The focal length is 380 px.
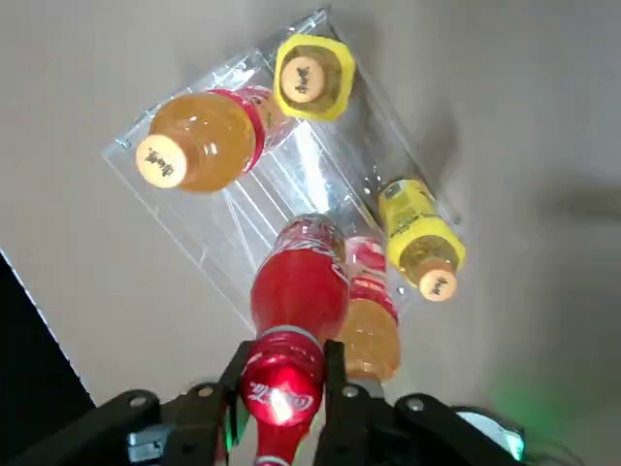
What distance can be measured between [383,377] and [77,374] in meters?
0.686

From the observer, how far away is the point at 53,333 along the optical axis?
66.8 cm

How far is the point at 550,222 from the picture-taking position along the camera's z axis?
1.571ft

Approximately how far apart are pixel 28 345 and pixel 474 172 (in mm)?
769

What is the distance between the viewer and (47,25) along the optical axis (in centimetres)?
46.0

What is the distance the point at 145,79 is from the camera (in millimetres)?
470

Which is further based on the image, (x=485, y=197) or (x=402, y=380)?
(x=402, y=380)

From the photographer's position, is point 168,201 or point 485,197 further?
point 168,201

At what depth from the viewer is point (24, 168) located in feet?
1.774

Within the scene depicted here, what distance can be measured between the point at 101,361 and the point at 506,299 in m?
0.690

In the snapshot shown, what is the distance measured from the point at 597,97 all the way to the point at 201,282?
565mm

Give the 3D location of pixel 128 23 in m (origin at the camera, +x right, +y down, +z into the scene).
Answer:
(-0.220, -0.257, 0.447)

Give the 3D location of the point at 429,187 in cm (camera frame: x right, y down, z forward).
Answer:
(15.0, -6.5, 48.1)

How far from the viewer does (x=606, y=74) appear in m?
0.407

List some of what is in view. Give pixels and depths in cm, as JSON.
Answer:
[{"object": "red cola bottle", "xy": [301, 287], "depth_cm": 16.8}]

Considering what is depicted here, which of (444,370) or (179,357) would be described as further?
(179,357)

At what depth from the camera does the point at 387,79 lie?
436 millimetres

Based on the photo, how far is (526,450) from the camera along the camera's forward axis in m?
0.625
